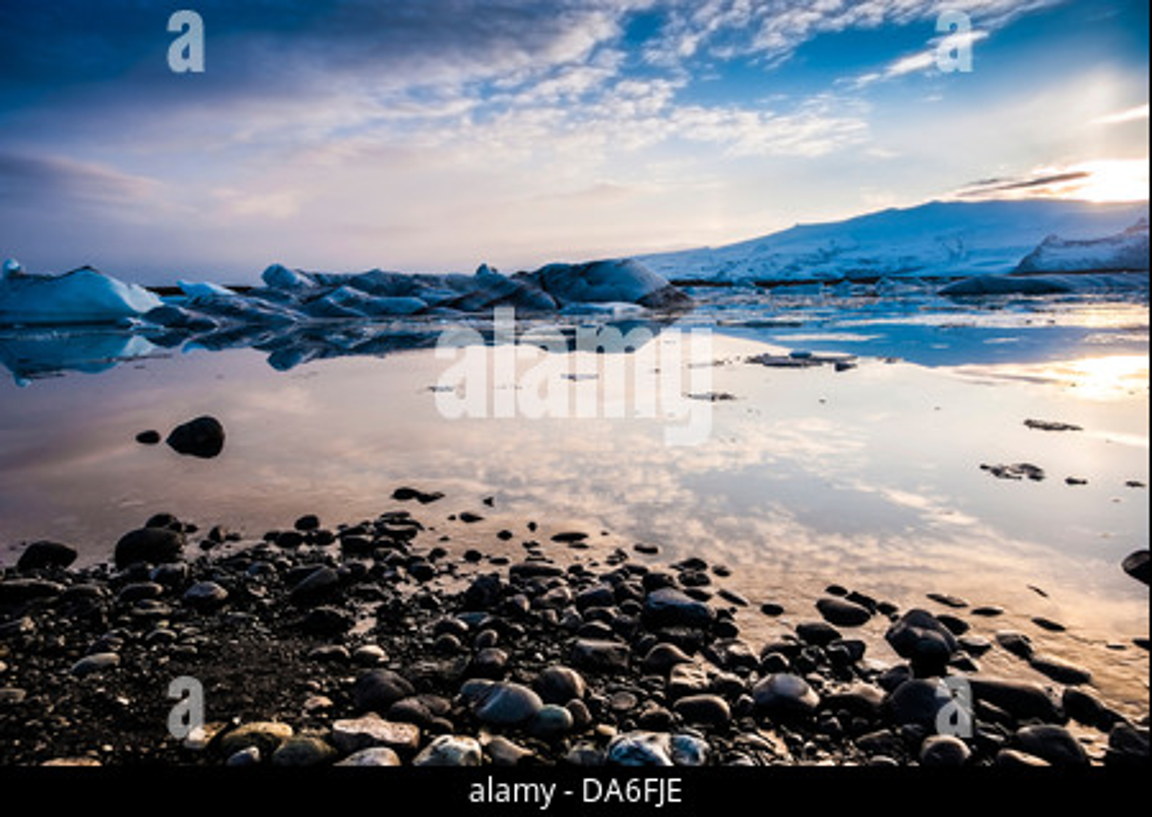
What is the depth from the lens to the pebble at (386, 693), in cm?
231.7
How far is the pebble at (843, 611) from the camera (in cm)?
280.7
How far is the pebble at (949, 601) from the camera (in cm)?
291.8
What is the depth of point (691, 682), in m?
2.385
